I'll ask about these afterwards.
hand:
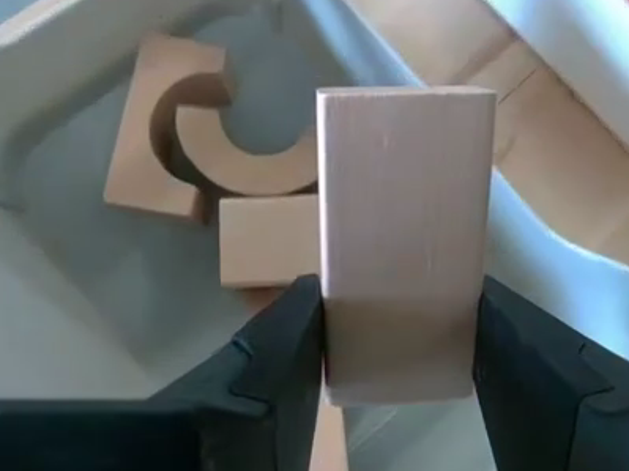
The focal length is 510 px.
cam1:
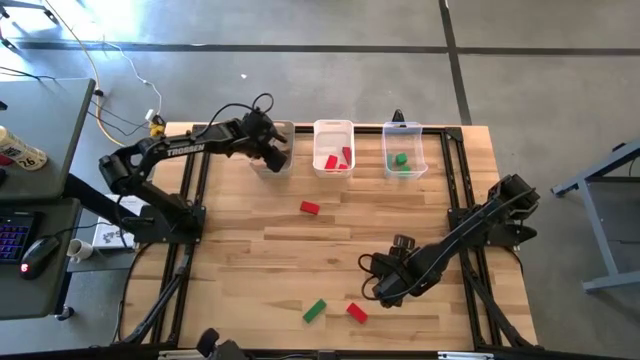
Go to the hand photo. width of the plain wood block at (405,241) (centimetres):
3
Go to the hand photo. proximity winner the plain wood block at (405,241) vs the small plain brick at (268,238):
plain wood block
